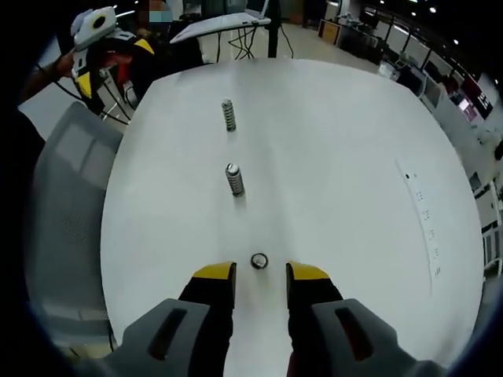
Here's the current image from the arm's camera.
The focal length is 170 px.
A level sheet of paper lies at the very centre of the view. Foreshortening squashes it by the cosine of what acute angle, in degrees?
26°
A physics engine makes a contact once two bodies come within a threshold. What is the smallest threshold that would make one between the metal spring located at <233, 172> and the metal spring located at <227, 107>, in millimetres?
107 mm
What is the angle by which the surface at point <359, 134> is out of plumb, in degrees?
90°
